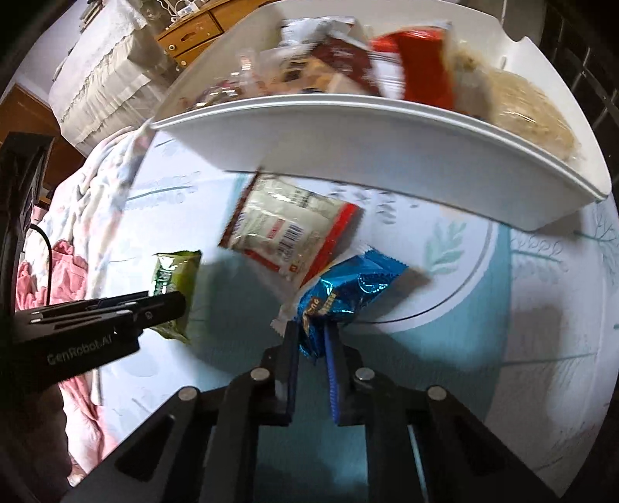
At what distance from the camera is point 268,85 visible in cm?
16.0

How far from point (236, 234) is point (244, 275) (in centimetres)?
3.4

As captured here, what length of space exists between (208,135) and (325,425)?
23.1cm

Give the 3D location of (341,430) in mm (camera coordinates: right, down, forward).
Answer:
(23, 123, 145)

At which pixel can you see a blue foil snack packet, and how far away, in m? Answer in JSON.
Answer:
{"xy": [348, 290], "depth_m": 0.125}

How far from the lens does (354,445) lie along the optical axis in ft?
0.46

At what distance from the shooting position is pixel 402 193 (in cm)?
16.6

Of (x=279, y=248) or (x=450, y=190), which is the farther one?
(x=279, y=248)

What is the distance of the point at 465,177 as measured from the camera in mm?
112

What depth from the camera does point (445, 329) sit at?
143 millimetres

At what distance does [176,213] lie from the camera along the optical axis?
226 mm

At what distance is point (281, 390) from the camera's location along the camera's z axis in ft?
0.24

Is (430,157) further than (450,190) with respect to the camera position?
No

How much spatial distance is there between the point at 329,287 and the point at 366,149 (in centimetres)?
8.3

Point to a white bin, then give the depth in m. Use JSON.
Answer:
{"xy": [387, 131], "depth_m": 0.101}

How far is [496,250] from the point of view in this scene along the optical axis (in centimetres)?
14.1

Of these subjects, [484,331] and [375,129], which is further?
[484,331]

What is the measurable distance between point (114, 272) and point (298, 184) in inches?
10.90

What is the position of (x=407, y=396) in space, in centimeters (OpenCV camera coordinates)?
(3.4, 4.6, 6.9)
